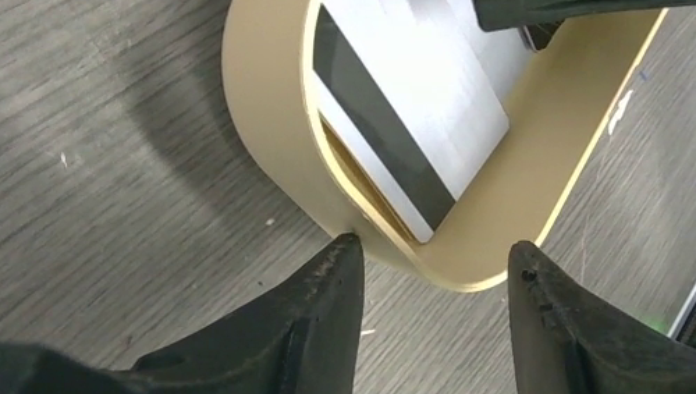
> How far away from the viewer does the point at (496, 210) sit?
About 17.9 centimetres
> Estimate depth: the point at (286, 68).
About 11.7 centimetres
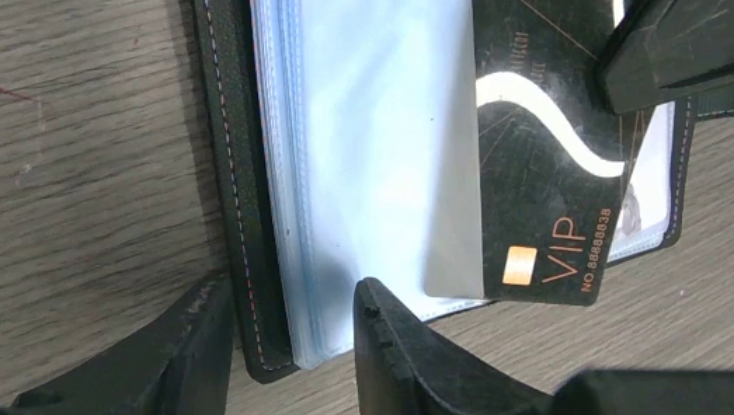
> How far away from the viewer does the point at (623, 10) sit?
About 16.5 centimetres
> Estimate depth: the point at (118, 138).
About 12.8 centimetres
